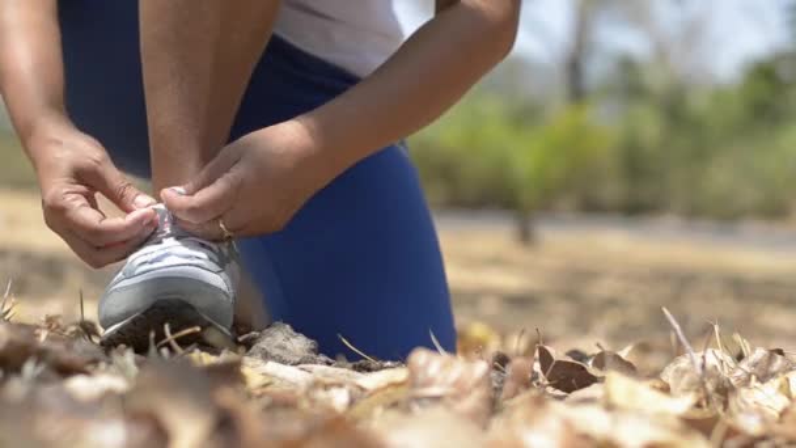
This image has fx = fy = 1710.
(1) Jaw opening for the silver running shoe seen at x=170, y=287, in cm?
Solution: 9.9 cm
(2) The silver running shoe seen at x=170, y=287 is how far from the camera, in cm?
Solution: 120.4 cm or so.
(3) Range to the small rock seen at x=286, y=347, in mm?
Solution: Around 1234 mm.
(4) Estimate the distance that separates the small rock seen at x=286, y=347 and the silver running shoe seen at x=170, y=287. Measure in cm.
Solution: Close to 9.6 cm.
